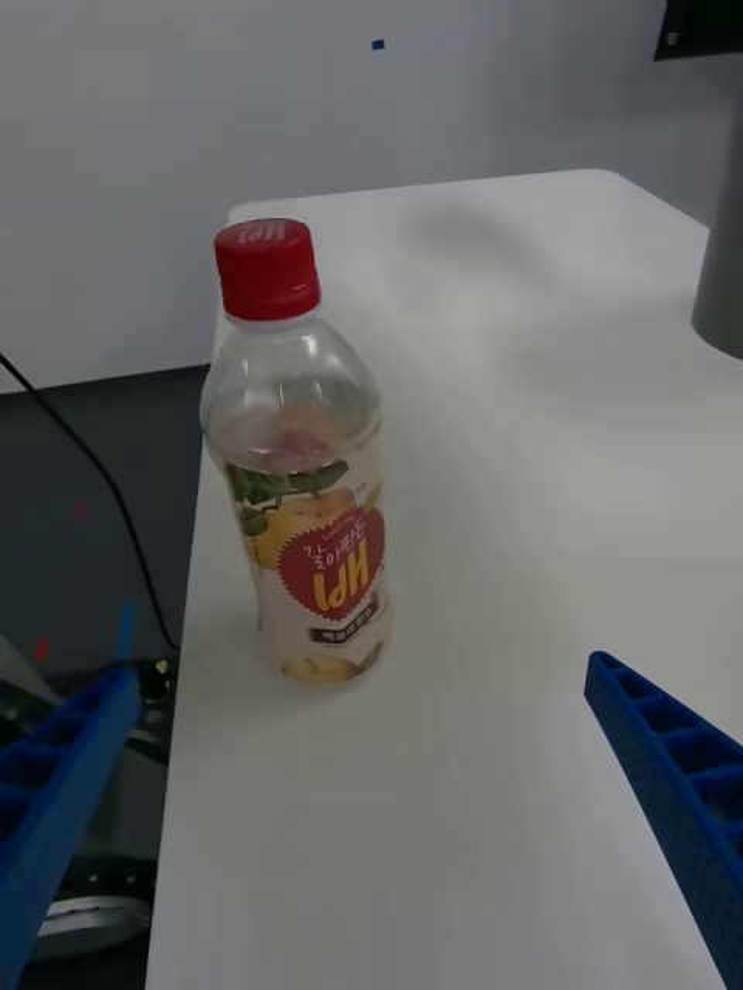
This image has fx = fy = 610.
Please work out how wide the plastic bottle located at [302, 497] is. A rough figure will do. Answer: Looks like 6 centimetres.
